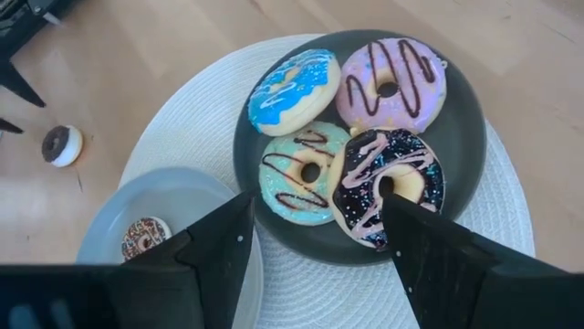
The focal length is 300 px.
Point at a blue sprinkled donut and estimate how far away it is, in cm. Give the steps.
Location: (293, 95)
Edges: (252, 125), (337, 61)
Apparent span = sqrt((337 - 252)^2 + (125 - 61)^2) = 106 px
Physical span ≈ 7.9 cm
Depth = focal length * physical span / apparent span = 300 * 7.9 / 106 = 22.4 cm
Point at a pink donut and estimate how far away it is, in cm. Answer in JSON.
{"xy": [398, 60], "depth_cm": 22.9}
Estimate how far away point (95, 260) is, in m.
0.286
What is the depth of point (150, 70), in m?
0.358
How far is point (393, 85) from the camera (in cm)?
23.3
